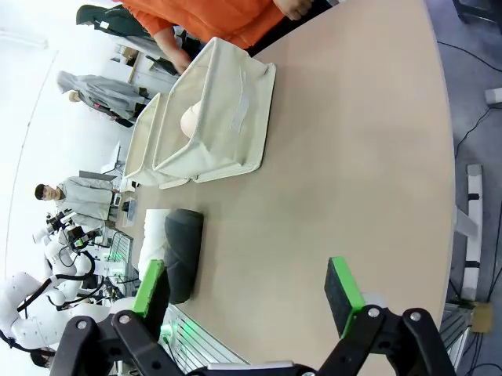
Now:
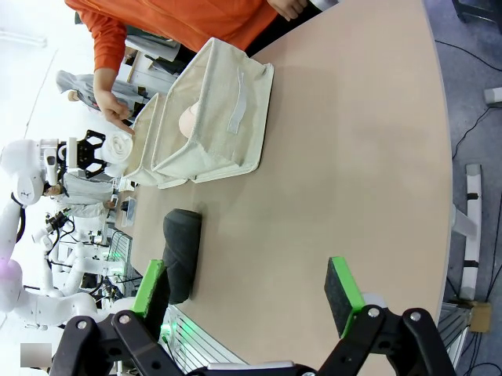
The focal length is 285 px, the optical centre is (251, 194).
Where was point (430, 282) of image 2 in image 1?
[433, 281]
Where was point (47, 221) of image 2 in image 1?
[48, 221]
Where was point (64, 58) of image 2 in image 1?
[65, 58]
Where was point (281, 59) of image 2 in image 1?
[284, 58]
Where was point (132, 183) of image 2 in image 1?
[133, 183]
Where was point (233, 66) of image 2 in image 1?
[235, 65]
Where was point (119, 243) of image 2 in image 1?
[120, 243]
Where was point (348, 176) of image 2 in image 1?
[351, 175]
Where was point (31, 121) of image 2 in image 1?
[32, 122]
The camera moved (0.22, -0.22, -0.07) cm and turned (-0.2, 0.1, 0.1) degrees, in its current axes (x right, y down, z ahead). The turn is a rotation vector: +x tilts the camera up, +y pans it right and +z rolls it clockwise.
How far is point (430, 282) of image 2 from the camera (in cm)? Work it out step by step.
Match in image 1: (433, 281)
Lens distortion: too large to triangulate
Estimated depth ~ 22.2 cm
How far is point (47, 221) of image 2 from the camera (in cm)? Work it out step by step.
Match in image 1: (48, 221)
Lens distortion: too large to triangulate
Estimated depth ~ 164.0 cm
